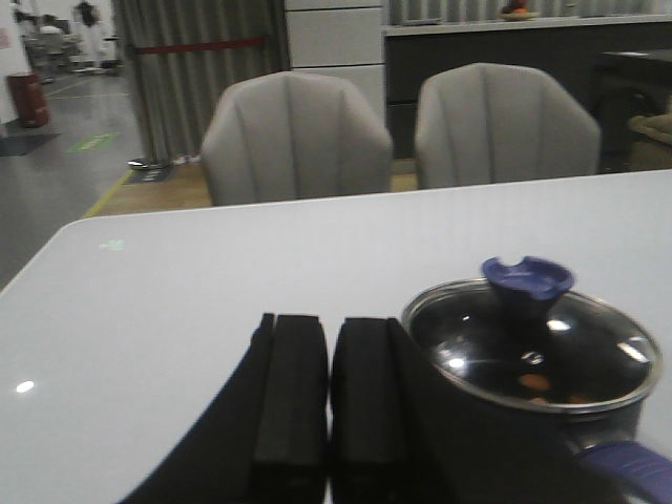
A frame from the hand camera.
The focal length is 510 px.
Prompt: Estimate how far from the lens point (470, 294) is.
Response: ~42.0 centimeters

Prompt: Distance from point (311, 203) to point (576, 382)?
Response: ~64.5 centimeters

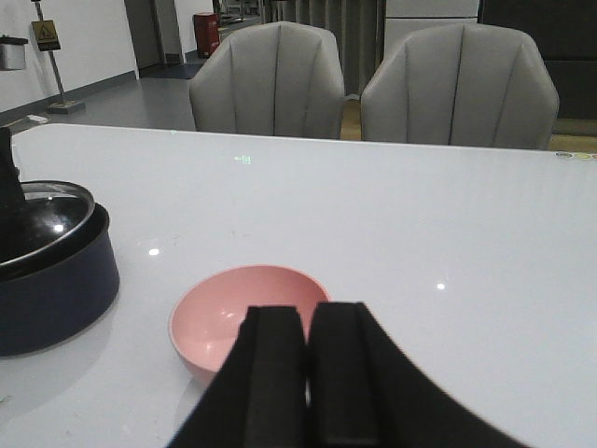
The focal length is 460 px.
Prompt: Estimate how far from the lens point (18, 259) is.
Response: ~38.7 centimeters

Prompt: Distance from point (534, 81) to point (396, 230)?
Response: ~74.2 centimeters

